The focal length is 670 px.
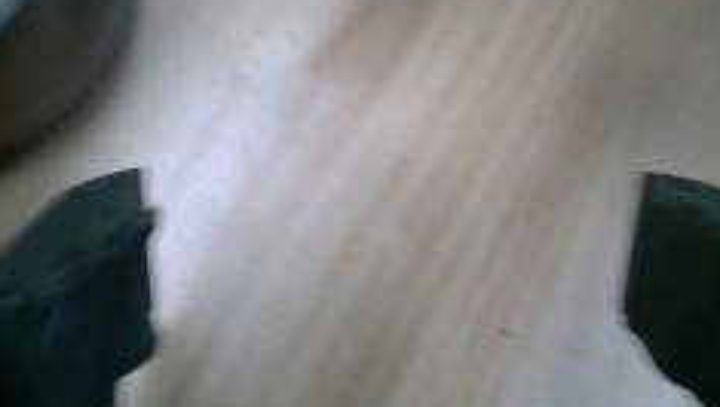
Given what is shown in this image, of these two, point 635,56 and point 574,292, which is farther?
point 635,56

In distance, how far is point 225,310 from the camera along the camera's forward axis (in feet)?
0.428

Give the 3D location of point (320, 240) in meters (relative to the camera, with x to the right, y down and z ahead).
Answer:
(-0.009, 0.008, 0.140)

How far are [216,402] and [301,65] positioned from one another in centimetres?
7.9

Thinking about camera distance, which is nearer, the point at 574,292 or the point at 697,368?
the point at 697,368

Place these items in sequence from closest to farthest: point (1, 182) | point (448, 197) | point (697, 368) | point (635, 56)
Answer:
point (697, 368) → point (1, 182) → point (448, 197) → point (635, 56)

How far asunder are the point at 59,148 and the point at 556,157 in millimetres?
112

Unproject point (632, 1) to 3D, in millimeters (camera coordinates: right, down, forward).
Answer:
(75, -56, 187)

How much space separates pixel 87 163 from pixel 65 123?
0.034ft

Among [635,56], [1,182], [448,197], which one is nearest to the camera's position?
[1,182]

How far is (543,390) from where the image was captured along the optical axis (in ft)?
0.452

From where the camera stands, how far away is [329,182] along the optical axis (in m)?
0.146

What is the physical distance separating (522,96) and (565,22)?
0.094ft

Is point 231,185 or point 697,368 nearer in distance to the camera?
point 697,368

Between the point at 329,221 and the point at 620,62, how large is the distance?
0.301ft

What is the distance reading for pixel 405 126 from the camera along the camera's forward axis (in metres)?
0.156

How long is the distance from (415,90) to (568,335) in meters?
0.065

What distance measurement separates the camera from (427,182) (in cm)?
15.1

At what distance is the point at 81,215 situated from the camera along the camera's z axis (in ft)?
0.251

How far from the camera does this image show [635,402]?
0.141m

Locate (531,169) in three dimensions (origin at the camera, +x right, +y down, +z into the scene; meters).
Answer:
(0.040, -0.008, 0.158)

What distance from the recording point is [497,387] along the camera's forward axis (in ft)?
0.446

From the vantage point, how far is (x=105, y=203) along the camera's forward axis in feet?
0.259
